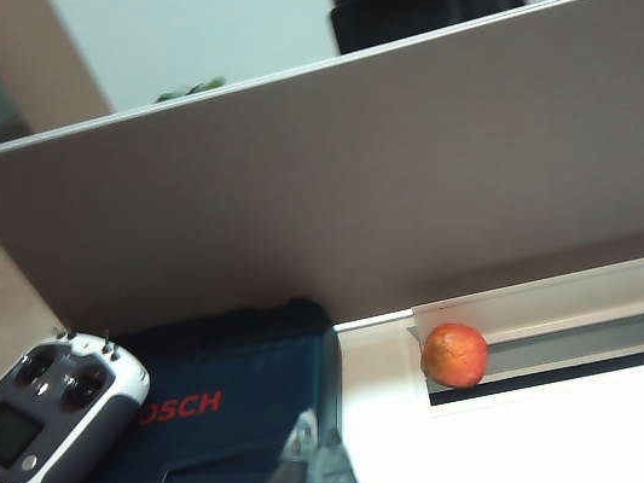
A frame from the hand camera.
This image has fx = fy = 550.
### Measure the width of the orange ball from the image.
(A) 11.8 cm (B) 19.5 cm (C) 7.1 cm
C

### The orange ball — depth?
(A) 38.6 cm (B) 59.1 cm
B

